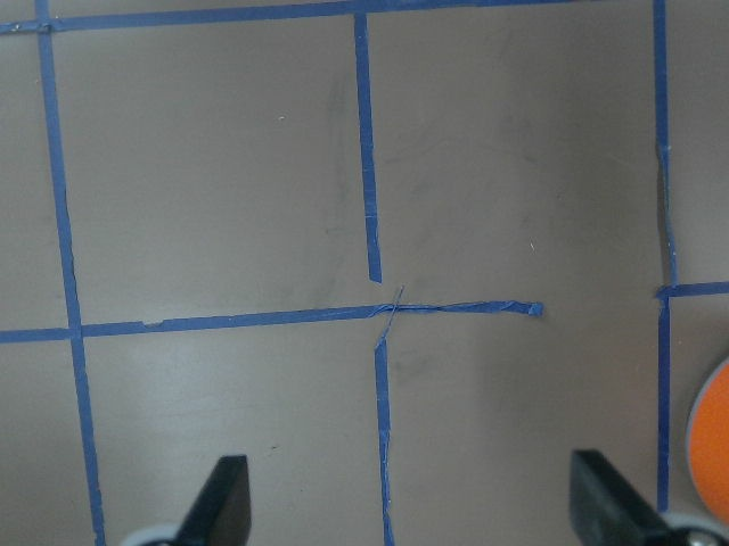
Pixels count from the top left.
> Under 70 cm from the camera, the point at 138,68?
Yes
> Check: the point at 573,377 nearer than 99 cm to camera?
Yes
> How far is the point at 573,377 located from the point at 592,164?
Approx. 17.5 cm
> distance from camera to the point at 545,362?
Approx. 43.9 cm
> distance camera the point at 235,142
Approx. 41.5 cm
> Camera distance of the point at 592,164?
Approx. 42.4 cm
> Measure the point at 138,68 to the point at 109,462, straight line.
Approx. 31.9 cm
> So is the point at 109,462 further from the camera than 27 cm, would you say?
Yes
